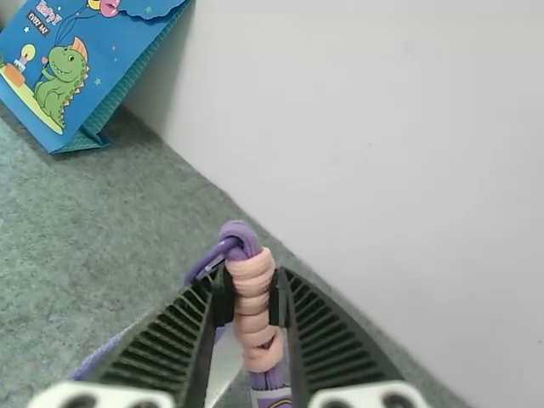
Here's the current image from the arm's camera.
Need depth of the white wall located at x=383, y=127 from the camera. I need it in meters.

About 0.405 m.

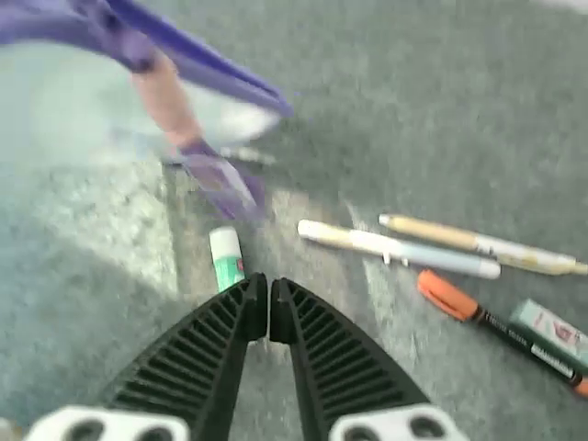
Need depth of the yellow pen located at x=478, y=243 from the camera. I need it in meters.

About 0.291 m.

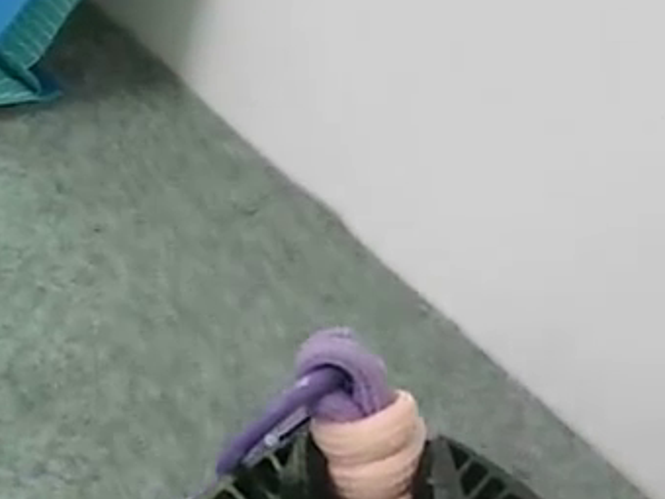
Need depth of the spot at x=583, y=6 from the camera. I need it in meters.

About 0.407 m.

